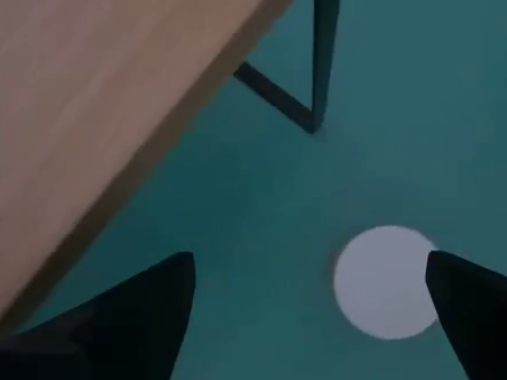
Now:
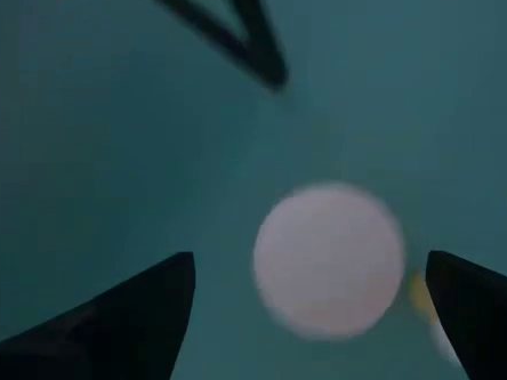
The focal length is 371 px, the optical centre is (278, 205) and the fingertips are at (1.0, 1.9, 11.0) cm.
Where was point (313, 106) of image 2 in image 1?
[351, 149]
